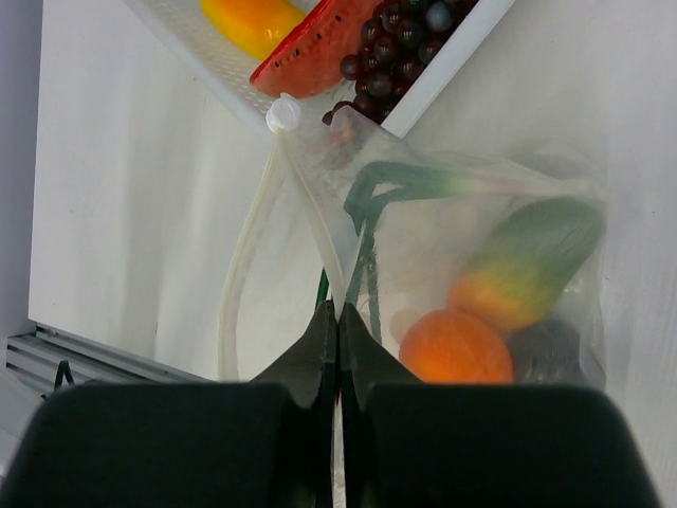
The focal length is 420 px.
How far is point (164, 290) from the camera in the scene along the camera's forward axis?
19.70 inches

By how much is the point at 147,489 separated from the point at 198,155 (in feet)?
1.597

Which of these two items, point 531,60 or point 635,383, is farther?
point 531,60

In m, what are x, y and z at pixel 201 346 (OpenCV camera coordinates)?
(-0.163, 0.101, 0.476)

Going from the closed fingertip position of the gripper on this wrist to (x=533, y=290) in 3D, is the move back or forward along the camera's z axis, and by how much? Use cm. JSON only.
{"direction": "forward", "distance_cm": 15.0}

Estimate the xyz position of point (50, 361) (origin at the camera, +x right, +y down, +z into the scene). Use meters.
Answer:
(-0.432, 0.152, 0.605)

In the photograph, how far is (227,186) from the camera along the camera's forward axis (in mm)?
453

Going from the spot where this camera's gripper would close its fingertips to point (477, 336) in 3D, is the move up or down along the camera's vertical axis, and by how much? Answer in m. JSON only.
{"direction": "down", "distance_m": 0.032}

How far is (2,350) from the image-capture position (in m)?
0.656

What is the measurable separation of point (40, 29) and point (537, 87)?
0.719 metres

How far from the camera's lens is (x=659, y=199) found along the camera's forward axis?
0.284 meters

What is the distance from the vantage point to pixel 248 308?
1.458 ft

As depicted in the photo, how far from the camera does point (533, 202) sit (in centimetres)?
31.5

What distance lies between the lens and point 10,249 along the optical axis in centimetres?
63.6

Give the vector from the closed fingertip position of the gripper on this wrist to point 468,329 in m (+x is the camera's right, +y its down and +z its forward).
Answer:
(0.086, 0.028, 0.128)

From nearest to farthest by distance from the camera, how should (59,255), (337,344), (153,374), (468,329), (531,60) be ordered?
(337,344) < (468,329) < (531,60) < (153,374) < (59,255)

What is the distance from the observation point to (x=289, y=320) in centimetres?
42.2

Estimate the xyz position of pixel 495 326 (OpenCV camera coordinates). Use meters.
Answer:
(0.107, 0.047, 0.289)

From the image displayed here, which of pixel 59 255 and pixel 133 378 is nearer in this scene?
pixel 133 378

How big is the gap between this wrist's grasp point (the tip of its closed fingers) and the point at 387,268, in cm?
21.8

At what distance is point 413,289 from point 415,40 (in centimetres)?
19.3

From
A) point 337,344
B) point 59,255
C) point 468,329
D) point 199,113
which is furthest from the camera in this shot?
point 59,255

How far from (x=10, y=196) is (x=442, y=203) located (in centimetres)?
65.9

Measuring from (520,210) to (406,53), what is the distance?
147 mm

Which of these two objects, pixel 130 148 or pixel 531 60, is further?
pixel 130 148

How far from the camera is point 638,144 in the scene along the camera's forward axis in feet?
0.950

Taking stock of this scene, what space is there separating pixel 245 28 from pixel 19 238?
0.534 metres
